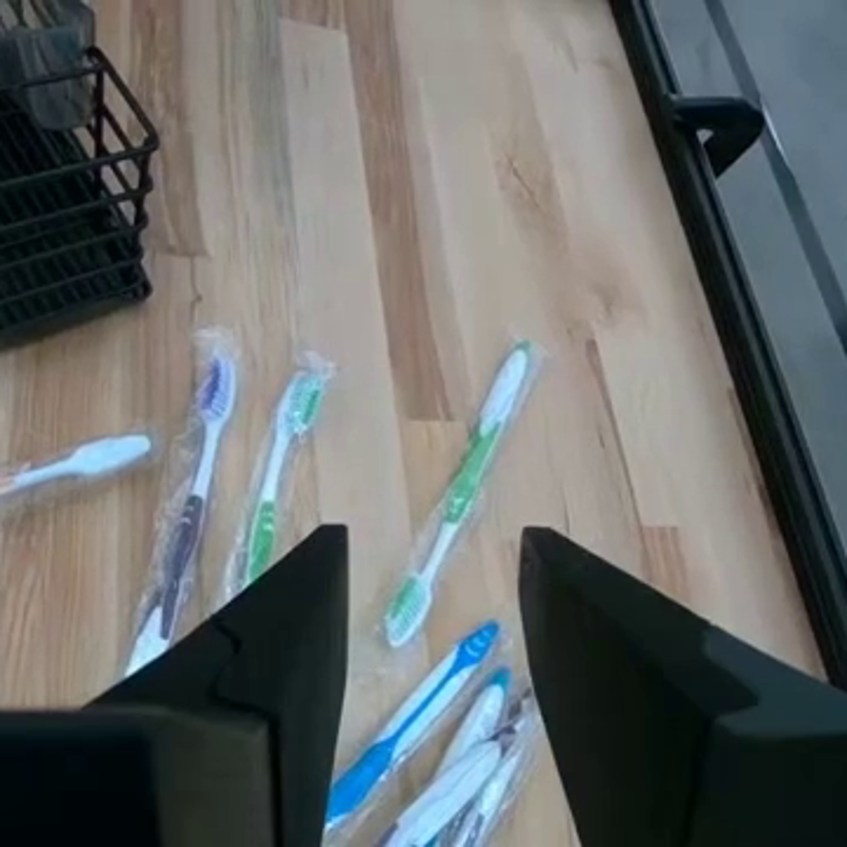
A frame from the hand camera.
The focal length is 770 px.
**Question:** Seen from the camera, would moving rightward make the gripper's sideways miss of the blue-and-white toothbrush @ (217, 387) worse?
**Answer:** yes

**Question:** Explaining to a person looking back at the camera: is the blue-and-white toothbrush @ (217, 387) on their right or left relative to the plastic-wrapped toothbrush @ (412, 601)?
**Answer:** right

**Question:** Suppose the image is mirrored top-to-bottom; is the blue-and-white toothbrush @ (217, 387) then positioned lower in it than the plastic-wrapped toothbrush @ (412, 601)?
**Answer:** yes

